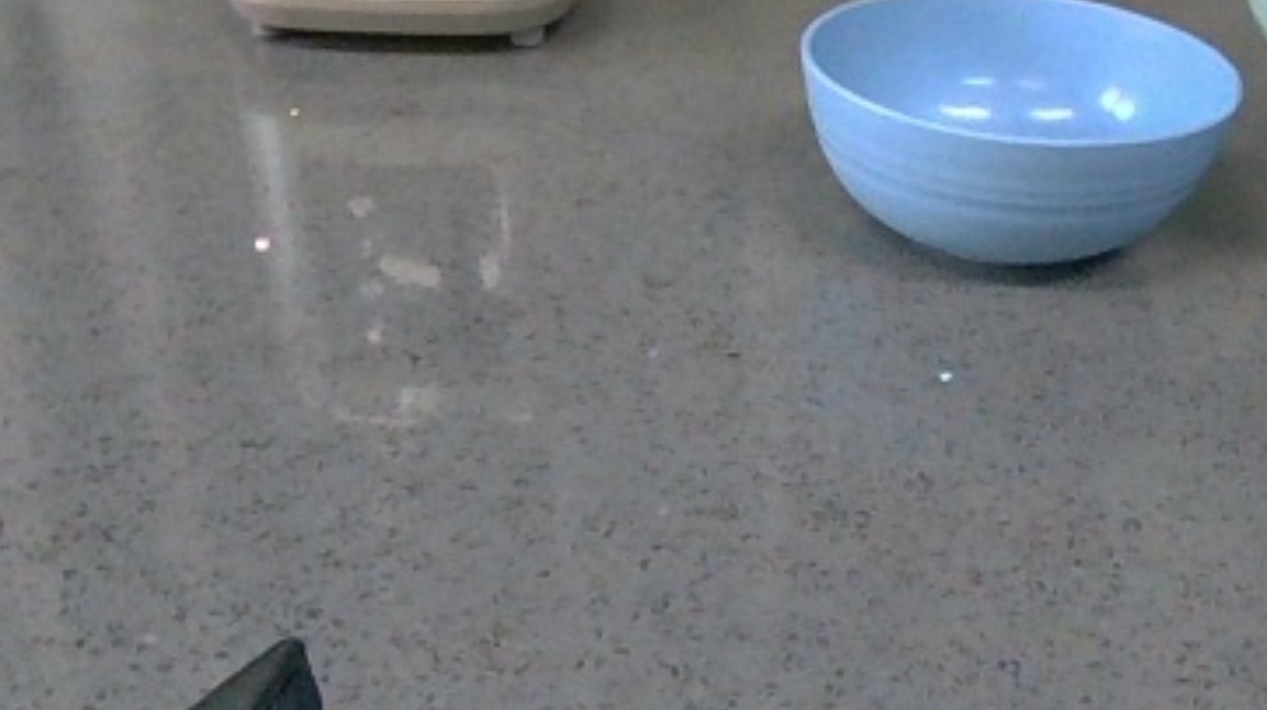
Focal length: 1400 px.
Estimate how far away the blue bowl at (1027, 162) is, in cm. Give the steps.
Real span: about 11.5 cm
Edges: (817, 127), (1226, 127)
Span in pixels = 1226 - 817 = 409 px
Distance = focal length * real span / span in pixels = 1400 * 11.5 / 409 = 39.4 cm
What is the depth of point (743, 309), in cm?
40.2
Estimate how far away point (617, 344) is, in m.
0.385
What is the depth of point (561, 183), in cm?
47.3
